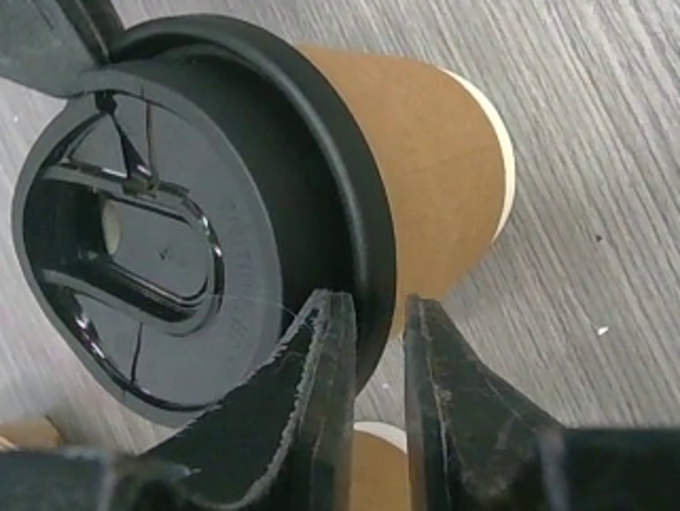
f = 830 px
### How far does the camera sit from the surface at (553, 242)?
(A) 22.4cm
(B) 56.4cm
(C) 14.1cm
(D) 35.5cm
A

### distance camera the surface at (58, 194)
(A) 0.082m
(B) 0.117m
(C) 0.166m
C

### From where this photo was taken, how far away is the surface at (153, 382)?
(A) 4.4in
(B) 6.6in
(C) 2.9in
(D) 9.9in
B

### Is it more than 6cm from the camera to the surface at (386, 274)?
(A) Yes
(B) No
A

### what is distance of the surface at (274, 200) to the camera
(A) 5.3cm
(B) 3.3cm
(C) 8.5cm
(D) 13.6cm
D

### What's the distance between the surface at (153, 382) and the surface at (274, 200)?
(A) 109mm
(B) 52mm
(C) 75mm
B

